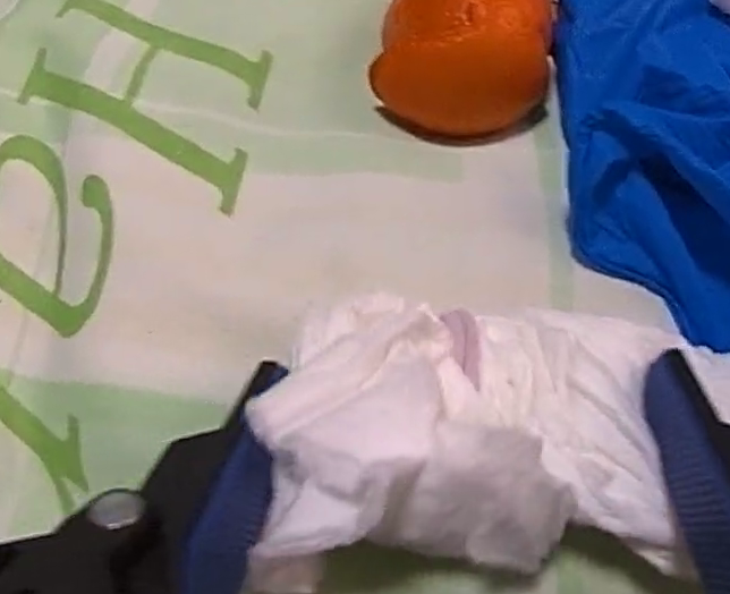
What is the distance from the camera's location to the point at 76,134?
16.7 centimetres

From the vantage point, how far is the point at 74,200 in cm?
15.8

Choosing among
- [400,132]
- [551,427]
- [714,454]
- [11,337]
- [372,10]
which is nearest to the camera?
[714,454]

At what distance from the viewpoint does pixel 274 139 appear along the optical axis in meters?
0.17

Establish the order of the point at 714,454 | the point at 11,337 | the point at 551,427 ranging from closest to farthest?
the point at 714,454
the point at 551,427
the point at 11,337

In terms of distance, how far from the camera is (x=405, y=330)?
116 mm

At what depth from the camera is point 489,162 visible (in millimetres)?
167

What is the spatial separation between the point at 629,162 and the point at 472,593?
9.5 cm

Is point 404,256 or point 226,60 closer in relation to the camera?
point 404,256

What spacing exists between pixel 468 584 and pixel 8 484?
0.09 meters

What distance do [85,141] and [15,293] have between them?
0.04 meters

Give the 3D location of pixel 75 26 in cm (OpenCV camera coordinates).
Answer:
(-9.0, -7.7, 18.7)

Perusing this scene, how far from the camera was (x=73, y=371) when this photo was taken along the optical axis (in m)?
0.14

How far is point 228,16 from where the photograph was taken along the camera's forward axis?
7.54 inches

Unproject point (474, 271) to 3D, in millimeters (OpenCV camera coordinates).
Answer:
(24, -5, 150)

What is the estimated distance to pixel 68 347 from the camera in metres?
0.14

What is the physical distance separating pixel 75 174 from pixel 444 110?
3.69 inches

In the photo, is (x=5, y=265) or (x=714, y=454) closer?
(x=714, y=454)

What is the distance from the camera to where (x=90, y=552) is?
7.4cm

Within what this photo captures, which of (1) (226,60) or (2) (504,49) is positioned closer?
(2) (504,49)

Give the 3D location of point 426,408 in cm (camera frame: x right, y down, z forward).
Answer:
(0.9, 1.7, 10.6)

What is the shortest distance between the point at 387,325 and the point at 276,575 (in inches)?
1.81

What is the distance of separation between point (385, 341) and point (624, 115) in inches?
2.94
